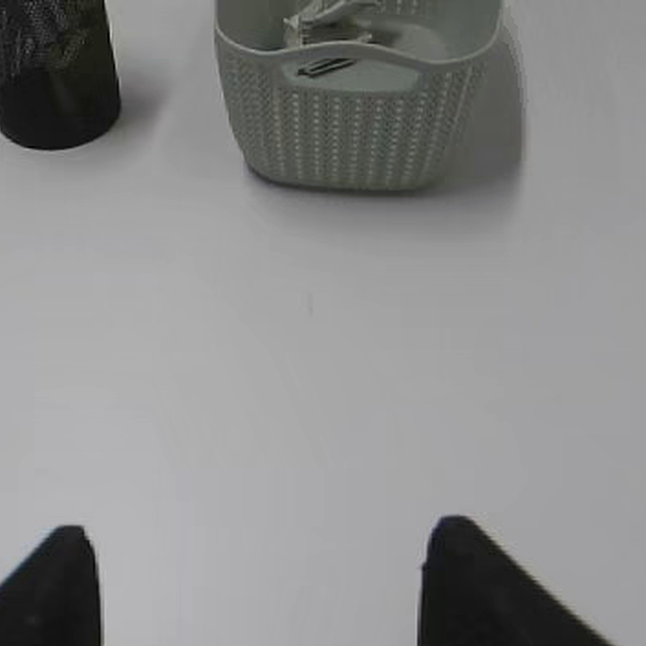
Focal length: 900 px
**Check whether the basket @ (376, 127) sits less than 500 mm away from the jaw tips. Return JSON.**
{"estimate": true}

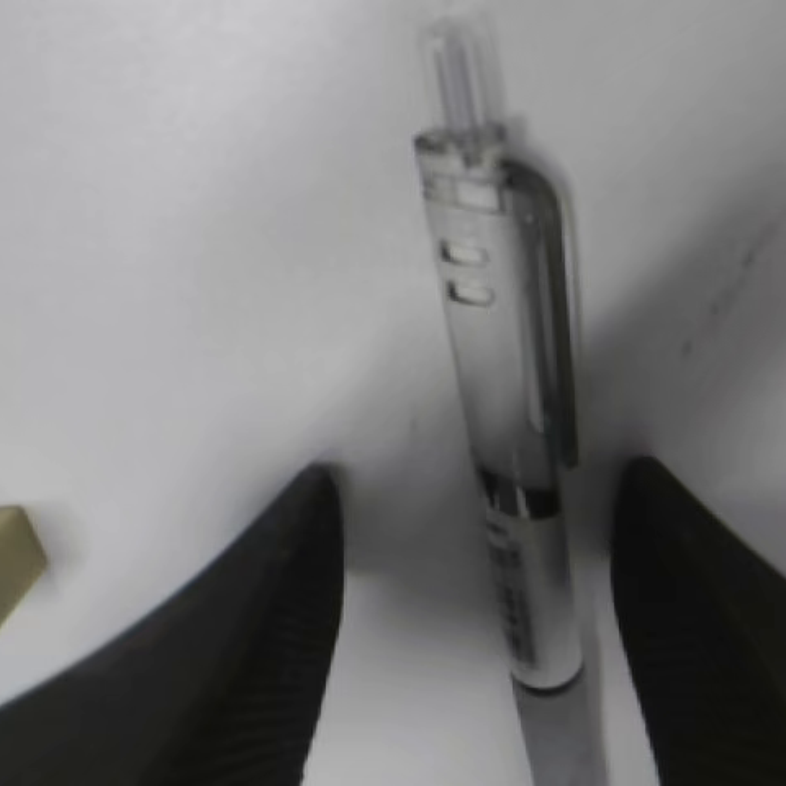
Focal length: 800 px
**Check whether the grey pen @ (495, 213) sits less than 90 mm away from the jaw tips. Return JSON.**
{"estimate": true}

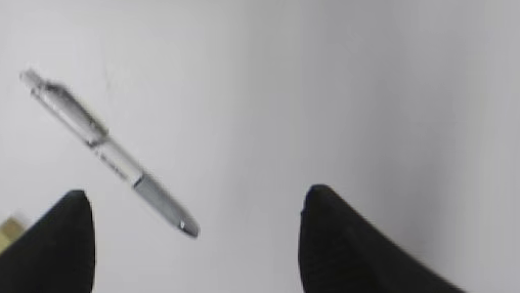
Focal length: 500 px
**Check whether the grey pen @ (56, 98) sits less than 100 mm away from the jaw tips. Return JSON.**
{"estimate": false}

